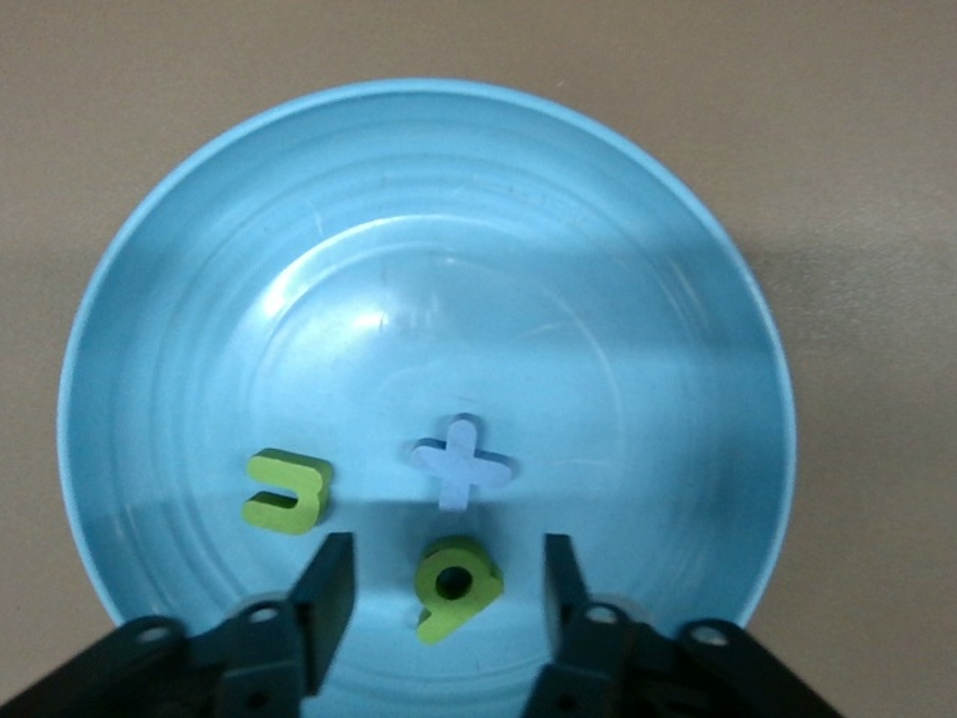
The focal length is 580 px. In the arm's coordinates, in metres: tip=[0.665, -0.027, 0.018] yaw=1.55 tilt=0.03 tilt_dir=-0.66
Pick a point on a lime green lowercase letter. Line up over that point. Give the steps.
Lime green lowercase letter: pixel (456, 588)
Spot straight below the gripper: (449, 566)
Offset right in the image ≈ 0.001 m
Offset up in the image ≈ -0.009 m
Image right, in the arm's axes = (cos(yaw), sin(yaw)) = (cos(1.55), sin(1.55)) = (0.021, 1.000)
Image up, in the arm's axes = (-sin(yaw), cos(yaw)) = (-1.000, 0.021)
Move = offset right * image right + offset up * image up = 0.001 * (0.021, 1.000) + (-0.009) * (-1.000, 0.021) = (0.009, 0.001) m
New position = tip + move = (0.665, -0.027) + (0.009, 0.001) = (0.674, -0.026) m
Distance to move = sqrt(0.009^2 + 0.001^2) = 0.009 m
Lined up to begin with (within 0.02 m)? 0.009 < 0.02, so yes
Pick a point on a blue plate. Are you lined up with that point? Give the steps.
Blue plate: pixel (435, 196)
Spot straight below the gripper: (449, 566)
Offset right in the image ≈ -0.001 m
Offset up in the image ≈ 0.109 m
Image right, in the arm's axes = (cos(yaw), sin(yaw)) = (cos(1.55), sin(1.55)) = (0.021, 1.000)
Image up, in the arm's axes = (-sin(yaw), cos(yaw)) = (-1.000, 0.021)
Move = offset right * image right + offset up * image up = -0.001 * (0.021, 1.000) + 0.109 * (-1.000, 0.021) = (-0.109, 0.001) m
New position = tip + move = (0.665, -0.027) + (-0.109, 0.001) = (0.556, -0.026) m
Distance to move = sqrt((-0.109)^2 + 0.001^2) = 0.109 m
Lined up (within 0.02 m)? 0.109 >= 0.02, so no
